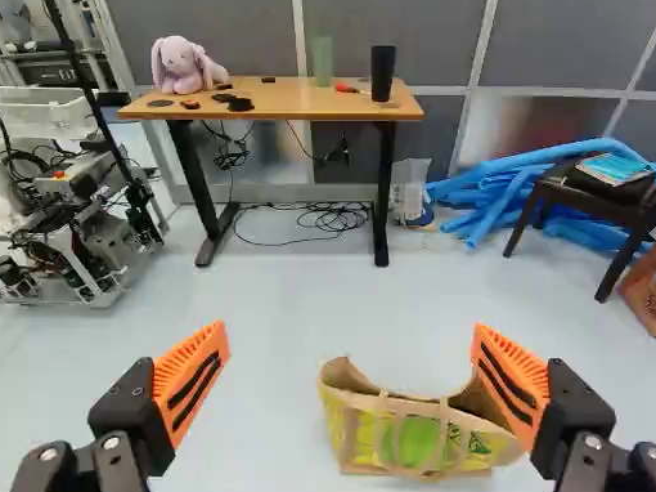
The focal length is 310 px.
**Question:** depth from camera for the spot at (365, 161)
Measure in m.
**Answer:** 1.79m, roughly.

**Question:** Quick one: the spot at (392, 224) nearer the lens than the spot at (284, 322)?
**Answer:** No.

**Question:** Estimate how far from the lens the spot at (427, 340) is. Measure in m.
**Answer:** That's 1.14m.

**Question:** Nearer to camera: the spot at (399, 381), or the spot at (10, 320)?
**Answer:** It's the spot at (399, 381).

